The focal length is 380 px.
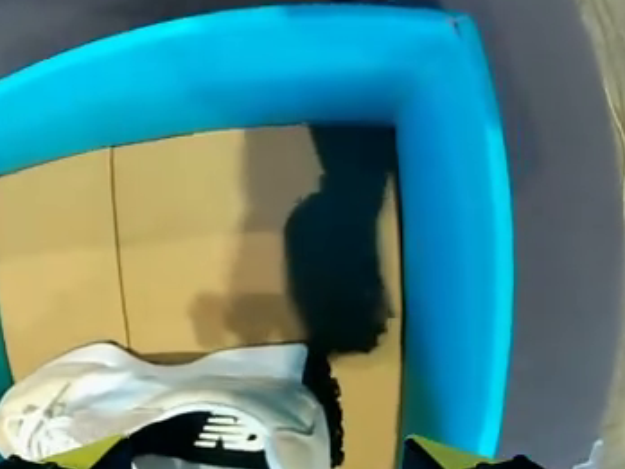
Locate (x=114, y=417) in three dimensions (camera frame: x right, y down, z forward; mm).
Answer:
(-106, 96, 167)

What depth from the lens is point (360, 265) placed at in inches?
10.50

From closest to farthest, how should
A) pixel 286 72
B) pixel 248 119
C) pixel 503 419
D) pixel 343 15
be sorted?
pixel 343 15
pixel 286 72
pixel 248 119
pixel 503 419

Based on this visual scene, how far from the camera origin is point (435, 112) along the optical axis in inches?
7.09

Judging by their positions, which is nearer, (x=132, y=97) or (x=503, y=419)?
(x=132, y=97)

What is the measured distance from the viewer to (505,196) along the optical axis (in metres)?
0.132

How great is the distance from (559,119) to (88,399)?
42.9 cm

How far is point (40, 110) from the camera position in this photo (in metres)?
0.164

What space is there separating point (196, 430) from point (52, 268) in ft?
0.588

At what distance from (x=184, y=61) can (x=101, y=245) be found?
0.568 ft

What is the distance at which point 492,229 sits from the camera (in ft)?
0.439

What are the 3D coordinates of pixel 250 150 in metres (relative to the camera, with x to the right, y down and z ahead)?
(-0.043, -0.061, 0.266)

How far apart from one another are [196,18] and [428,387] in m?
0.225

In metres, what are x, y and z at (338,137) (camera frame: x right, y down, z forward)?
(0.019, -0.070, 0.268)

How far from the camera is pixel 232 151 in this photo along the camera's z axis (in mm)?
265

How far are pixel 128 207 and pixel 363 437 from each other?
25.5 cm

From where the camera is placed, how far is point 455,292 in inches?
6.80

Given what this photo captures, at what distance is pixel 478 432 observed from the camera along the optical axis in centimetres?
13.5

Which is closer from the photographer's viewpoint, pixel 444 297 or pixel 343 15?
pixel 343 15

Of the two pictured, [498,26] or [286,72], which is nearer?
[286,72]

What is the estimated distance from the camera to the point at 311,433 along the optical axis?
0.176 m

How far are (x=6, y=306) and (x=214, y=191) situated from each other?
0.225 m

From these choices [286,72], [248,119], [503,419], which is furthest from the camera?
[503,419]
